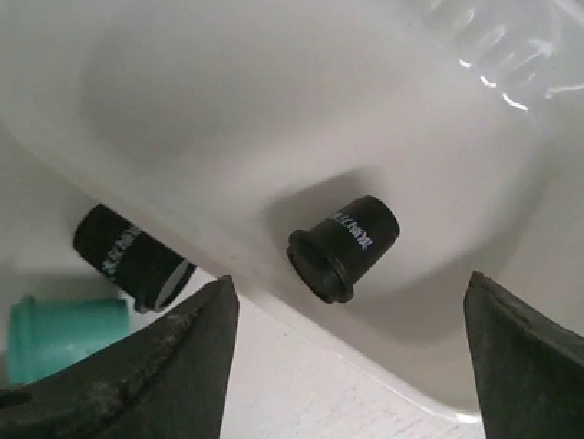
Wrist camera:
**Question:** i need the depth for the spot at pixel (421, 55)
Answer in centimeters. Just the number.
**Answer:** 26.3

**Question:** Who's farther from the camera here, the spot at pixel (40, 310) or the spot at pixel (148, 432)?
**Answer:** spot at pixel (40, 310)

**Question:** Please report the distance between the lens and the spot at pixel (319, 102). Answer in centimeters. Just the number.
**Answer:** 25.5

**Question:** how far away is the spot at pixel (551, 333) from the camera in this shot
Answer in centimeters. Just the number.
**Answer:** 10.0

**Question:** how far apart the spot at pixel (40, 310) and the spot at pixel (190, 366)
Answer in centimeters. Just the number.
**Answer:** 12.6

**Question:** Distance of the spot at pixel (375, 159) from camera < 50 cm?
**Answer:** yes

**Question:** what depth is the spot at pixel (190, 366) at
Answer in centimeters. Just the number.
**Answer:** 10.9

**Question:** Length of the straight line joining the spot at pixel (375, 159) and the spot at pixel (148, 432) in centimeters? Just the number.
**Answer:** 19.2

